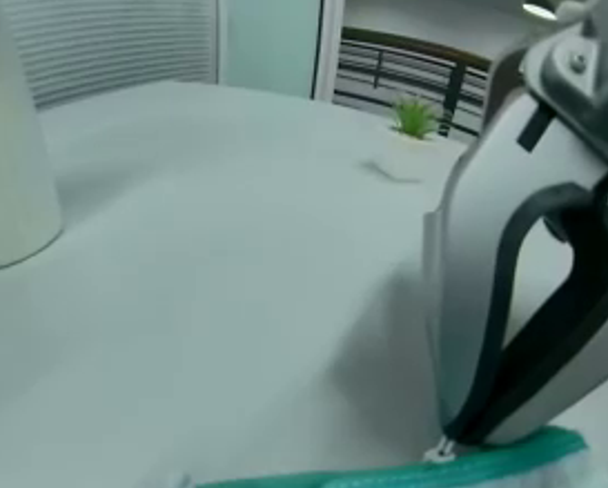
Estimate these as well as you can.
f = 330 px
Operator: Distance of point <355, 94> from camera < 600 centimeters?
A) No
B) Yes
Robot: B) Yes
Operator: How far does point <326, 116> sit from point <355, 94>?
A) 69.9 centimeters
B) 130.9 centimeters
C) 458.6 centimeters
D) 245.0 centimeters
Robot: D) 245.0 centimeters
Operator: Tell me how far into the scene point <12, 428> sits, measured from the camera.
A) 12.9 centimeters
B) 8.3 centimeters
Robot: B) 8.3 centimeters
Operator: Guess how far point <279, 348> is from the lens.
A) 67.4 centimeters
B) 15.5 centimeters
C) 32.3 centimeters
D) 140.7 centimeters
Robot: B) 15.5 centimeters
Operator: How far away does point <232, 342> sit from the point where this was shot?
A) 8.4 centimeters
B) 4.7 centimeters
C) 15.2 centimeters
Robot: C) 15.2 centimeters
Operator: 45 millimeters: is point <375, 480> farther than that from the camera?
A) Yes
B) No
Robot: A) Yes
